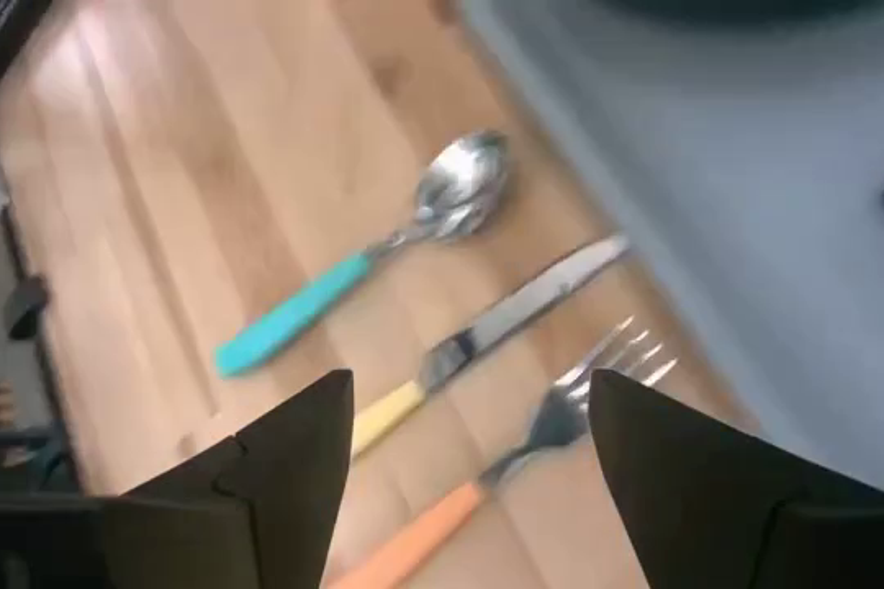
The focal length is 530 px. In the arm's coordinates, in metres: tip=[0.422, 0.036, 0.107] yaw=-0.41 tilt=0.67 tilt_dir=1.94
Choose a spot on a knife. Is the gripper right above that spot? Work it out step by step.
Knife: at (570, 272)
Going straight down, the gripper lands at: (589, 369)
Gap right in the picture ≈ -0.007 m
Gap up in the picture ≈ 0.039 m
Picture right, in the arm's axes = (cos(yaw), sin(yaw)) = (cos(-0.41), sin(-0.41)) = (0.917, -0.399)
Picture up, in the arm's axes = (-sin(yaw), cos(yaw)) = (0.399, 0.917)
Move = gap right × picture right + gap up × picture up = -0.007 × (0.917, -0.399) + 0.039 × (0.399, 0.917) = (0.009, 0.039) m
New position = tip + move = (0.422, 0.036) + (0.009, 0.039) = (0.431, 0.075) m
Distance to move = √(0.009² + 0.039²) = 0.040 m
Lined up (within 0.02 m)? 0.040 ≥ 0.02, so no
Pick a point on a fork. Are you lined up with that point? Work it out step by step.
Fork: at (559, 424)
Going straight down, the gripper lands at: (589, 369)
Gap right in the picture ≈ -0.013 m
Gap up in the picture ≈ -0.022 m
Picture right, in the arm's axes = (cos(yaw), sin(yaw)) = (cos(-0.41), sin(-0.41)) = (0.917, -0.399)
Picture up, in the arm's axes = (-sin(yaw), cos(yaw)) = (0.399, 0.917)
Move = gap right × picture right + gap up × picture up = -0.013 × (0.917, -0.399) + (-0.022) × (0.399, 0.917) = (-0.021, -0.015) m
New position = tip + move = (0.422, 0.036) + (-0.021, -0.015) = (0.401, 0.021) m
Distance to move = √((-0.021)² + (-0.015)²) = 0.026 m
Lined up (within 0.02 m)? 0.026 ≥ 0.02, so no
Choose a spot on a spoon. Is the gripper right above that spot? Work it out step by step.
Spoon: at (460, 187)
Going straight down, the gripper lands at: (589, 369)
Gap right in the picture ≈ -0.049 m
Gap up in the picture ≈ 0.077 m
Picture right, in the arm's axes = (cos(yaw), sin(yaw)) = (cos(-0.41), sin(-0.41)) = (0.917, -0.399)
Picture up, in the arm's axes = (-sin(yaw), cos(yaw)) = (0.399, 0.917)
Move = gap right × picture right + gap up × picture up = -0.049 × (0.917, -0.399) + 0.077 × (0.399, 0.917) = (-0.014, 0.090) m
New position = tip + move = (0.422, 0.036) + (-0.014, 0.090) = (0.408, 0.126) m
Distance to move = √((-0.014)² + 0.090²) = 0.091 m
Lined up (within 0.02 m)? 0.091 ≥ 0.02, so no
